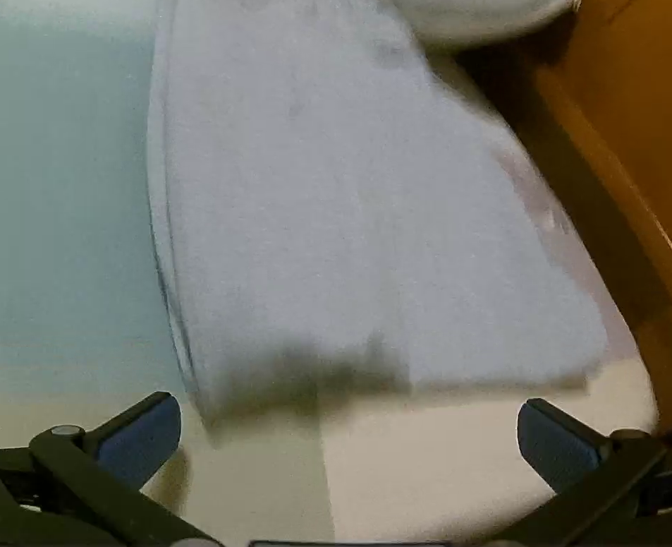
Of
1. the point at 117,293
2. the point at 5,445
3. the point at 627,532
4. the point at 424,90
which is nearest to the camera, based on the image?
the point at 627,532

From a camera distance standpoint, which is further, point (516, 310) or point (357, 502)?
point (516, 310)

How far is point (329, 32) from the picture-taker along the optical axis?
1.018 feet

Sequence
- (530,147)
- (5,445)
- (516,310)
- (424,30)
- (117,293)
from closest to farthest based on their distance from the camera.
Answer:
(5,445)
(117,293)
(516,310)
(424,30)
(530,147)

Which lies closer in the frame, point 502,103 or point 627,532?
point 627,532

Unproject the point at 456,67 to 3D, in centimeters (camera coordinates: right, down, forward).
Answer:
(13.2, -22.9, 54.0)

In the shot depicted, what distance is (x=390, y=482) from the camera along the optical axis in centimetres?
18.8

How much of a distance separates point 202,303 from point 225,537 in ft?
0.241

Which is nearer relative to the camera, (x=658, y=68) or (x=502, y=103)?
(x=658, y=68)

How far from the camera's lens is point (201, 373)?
0.162m

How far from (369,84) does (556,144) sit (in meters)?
0.278

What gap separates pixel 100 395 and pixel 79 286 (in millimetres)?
41

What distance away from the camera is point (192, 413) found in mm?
163

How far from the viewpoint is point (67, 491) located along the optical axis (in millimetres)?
68

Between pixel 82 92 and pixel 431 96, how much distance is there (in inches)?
8.45

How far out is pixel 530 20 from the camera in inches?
17.52

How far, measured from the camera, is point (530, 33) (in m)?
0.523

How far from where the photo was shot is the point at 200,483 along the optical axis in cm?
15.1

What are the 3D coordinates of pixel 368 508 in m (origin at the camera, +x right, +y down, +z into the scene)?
(0.011, 0.085, 0.177)

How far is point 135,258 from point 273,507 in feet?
0.334

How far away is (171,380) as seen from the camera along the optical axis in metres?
0.166

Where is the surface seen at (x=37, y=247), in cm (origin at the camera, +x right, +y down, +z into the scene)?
(-10.6, -1.0, 16.5)

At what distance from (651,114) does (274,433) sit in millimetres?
445
